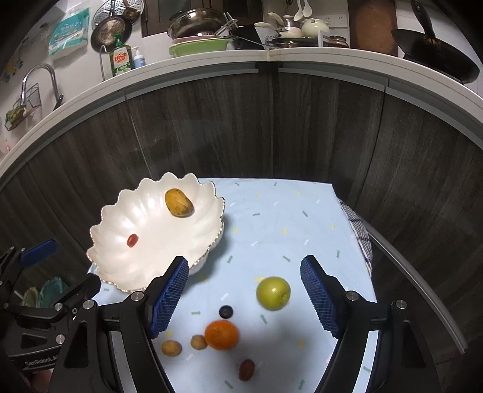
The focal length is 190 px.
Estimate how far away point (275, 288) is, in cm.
22.6
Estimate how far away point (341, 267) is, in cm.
27.2
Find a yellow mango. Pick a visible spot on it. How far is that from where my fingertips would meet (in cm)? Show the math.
Where the fingertips would meet: at (245, 259), depth ≈ 12.9 cm
Yellow mango: at (179, 202), depth ≈ 36.9 cm
Ahead = object depth − fingertip depth = 36.9 − 12.9 = 24.0 cm
Right of the fingertips ≈ -13.5 cm
Down from the fingertips ≈ -4.9 cm
Straight-line distance = √(ahead² + right² + down²) = √(24.0² + (-13.5)² + (-4.9)²) = 28.0 cm
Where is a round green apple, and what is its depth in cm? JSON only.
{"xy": [273, 292], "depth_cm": 22.3}
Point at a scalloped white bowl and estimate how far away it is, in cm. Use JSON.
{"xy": [115, 266], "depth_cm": 27.7}
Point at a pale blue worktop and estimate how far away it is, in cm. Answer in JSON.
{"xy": [272, 218], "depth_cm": 37.5}
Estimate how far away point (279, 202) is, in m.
0.404
